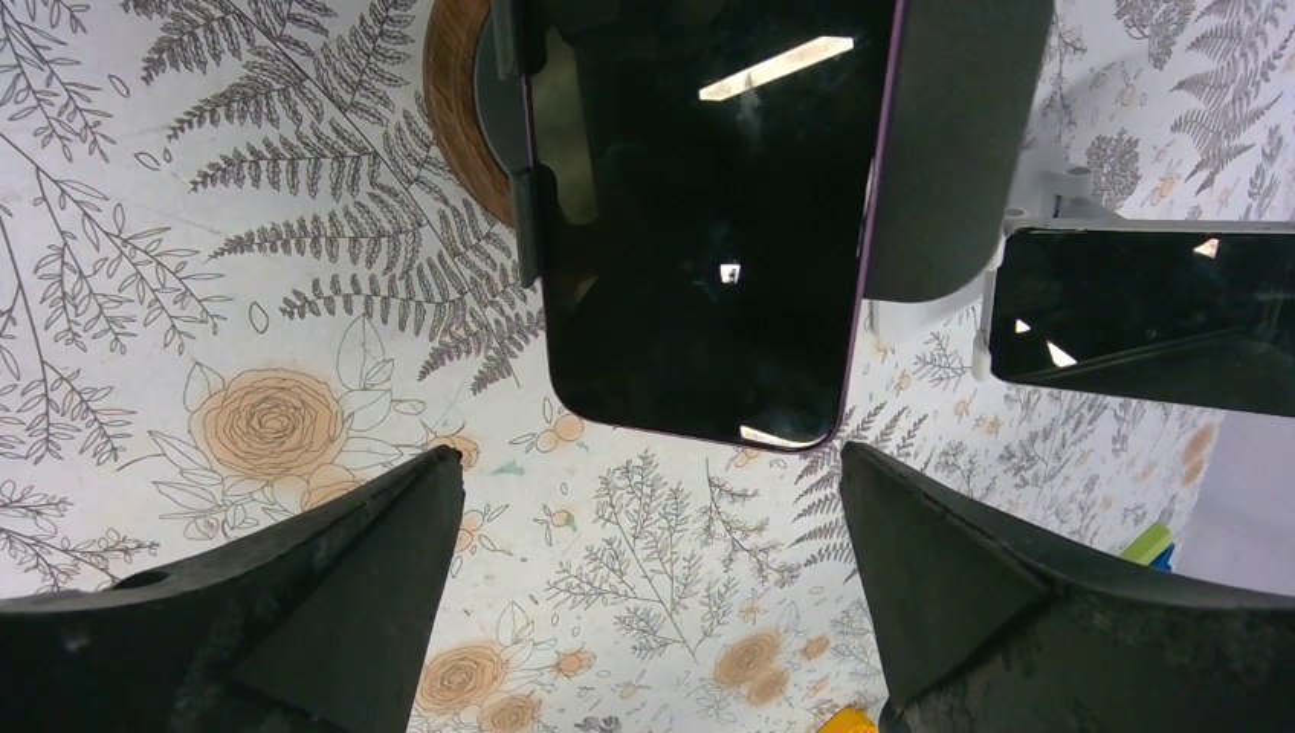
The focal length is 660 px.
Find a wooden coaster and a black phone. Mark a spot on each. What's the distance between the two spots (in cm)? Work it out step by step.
Wooden coaster: pixel (487, 176), depth ~ 19.2 cm
Black phone: pixel (703, 100), depth ~ 12.2 cm
Offset across the image ~ 5.8 cm
Depth offset = 19.2 - 12.2 = 7.0 cm
Total distance = sqrt(offset across the image**2 + depth offset**2) = sqrt(5.8**2 + 7.0**2) = 9.1 cm
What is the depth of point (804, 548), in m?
0.358
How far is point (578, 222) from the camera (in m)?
0.140
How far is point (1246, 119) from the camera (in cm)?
37.1
